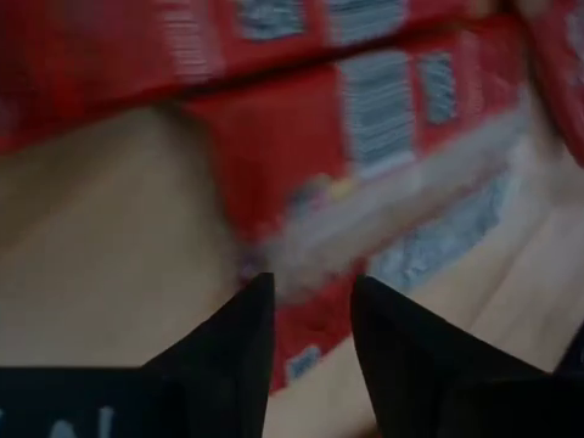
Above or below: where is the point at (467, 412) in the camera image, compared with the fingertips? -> Below
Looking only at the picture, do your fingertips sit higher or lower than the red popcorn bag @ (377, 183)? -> Lower
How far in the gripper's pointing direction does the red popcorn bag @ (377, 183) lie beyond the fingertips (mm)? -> 27
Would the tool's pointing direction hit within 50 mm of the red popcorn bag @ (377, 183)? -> Yes
